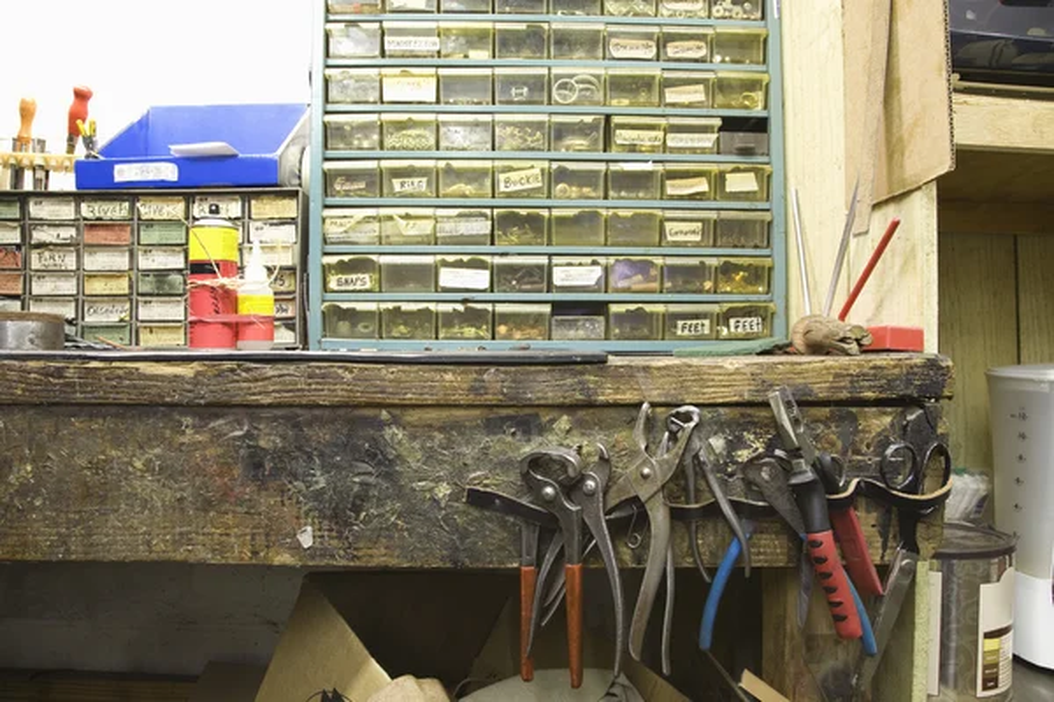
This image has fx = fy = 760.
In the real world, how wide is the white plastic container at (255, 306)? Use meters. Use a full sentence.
Side to side, the width of the white plastic container at (255, 306) is about 0.043 m.
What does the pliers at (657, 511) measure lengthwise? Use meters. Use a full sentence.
At full length, the pliers at (657, 511) measures close to 0.219 m.
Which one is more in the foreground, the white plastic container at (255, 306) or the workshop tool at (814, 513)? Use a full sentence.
Of the white plastic container at (255, 306) and the workshop tool at (814, 513), the lower depth value goes to the workshop tool.
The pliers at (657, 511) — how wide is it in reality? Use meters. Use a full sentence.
Measured across, the pliers at (657, 511) comes to 0.052 m.
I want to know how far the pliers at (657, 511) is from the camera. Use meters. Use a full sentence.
From where the picture was taken, the pliers at (657, 511) is about 0.631 m away.
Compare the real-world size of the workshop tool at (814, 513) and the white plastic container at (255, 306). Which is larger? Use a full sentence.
When sizing up the workshop tool at (814, 513) and the white plastic container at (255, 306), the larger one is the workshop tool.
